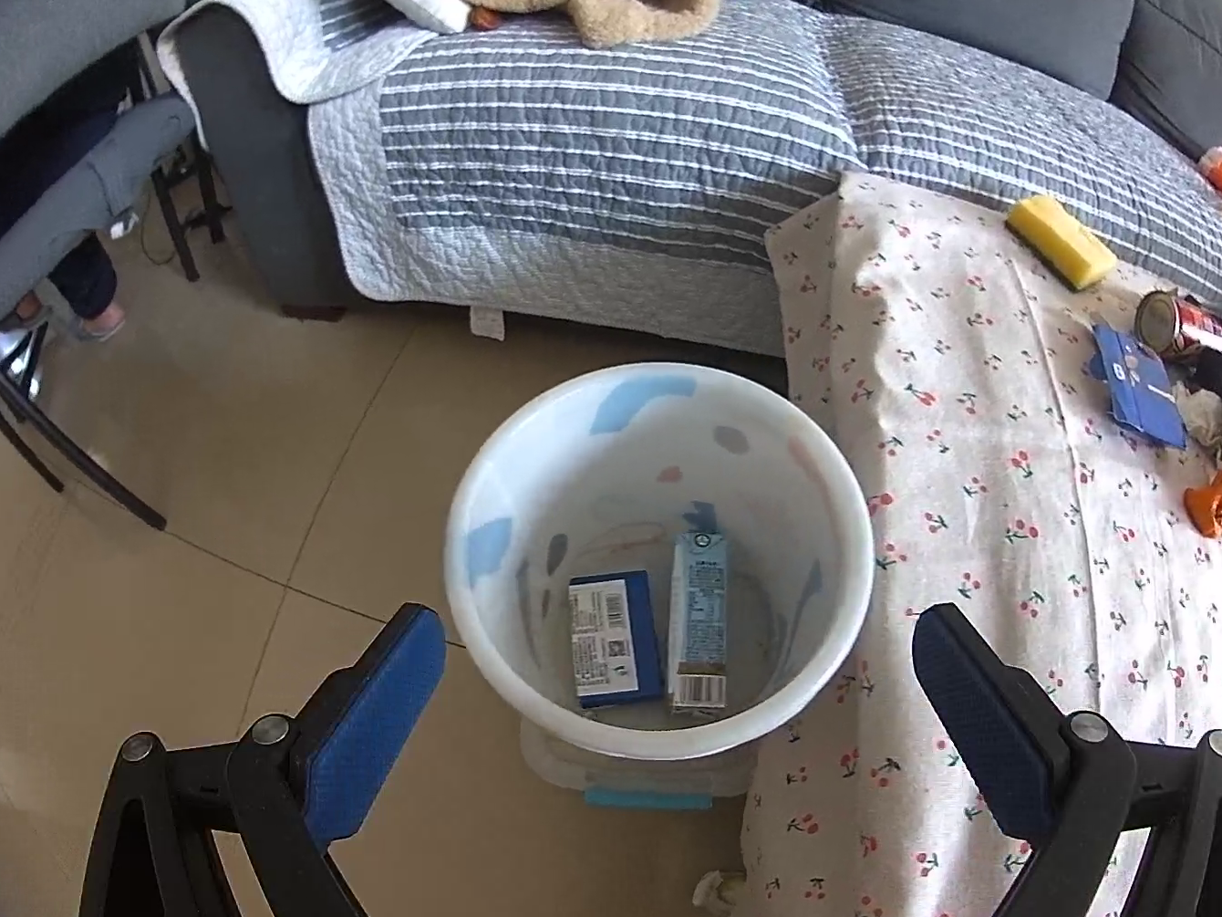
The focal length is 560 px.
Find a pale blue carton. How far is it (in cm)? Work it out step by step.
Location: (699, 616)
Edges: (670, 622), (727, 623)
Apparent span = sqrt((727 - 670)^2 + (623 - 622)^2) = 57 px
True span ≈ 3.4 cm
Depth = focal length * true span / apparent span = 560 * 3.4 / 57 = 33.4 cm
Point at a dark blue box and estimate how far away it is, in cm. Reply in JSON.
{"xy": [607, 636], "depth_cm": 34.9}
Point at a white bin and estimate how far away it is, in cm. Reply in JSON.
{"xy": [481, 490], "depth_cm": 24.0}
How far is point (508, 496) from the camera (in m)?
0.27
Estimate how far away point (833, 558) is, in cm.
24.2
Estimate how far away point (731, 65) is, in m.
0.39
